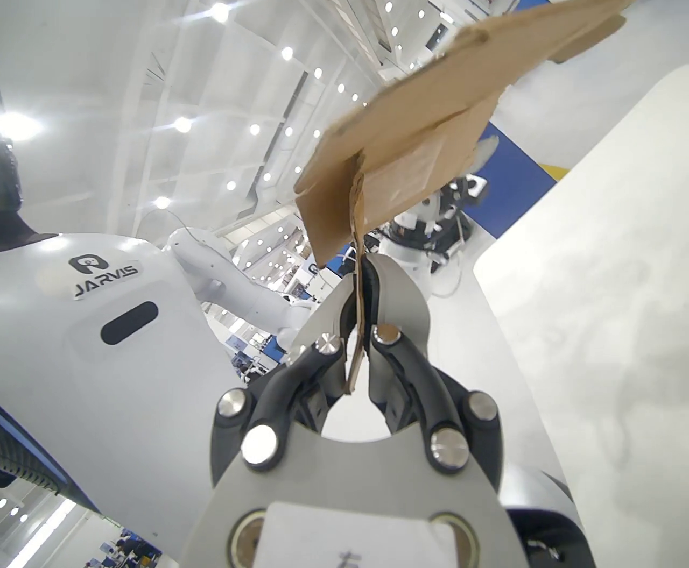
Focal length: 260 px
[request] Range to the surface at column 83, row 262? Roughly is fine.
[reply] ~26 centimetres
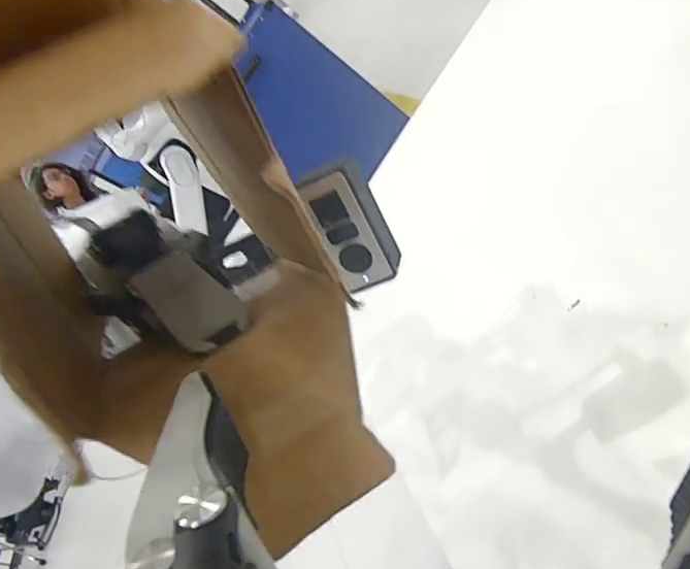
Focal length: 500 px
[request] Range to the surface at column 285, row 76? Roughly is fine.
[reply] ~146 centimetres
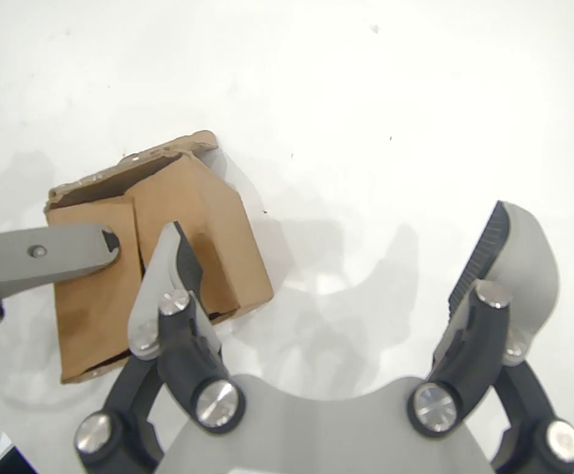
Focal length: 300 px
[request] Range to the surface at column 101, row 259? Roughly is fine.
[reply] ~14 centimetres
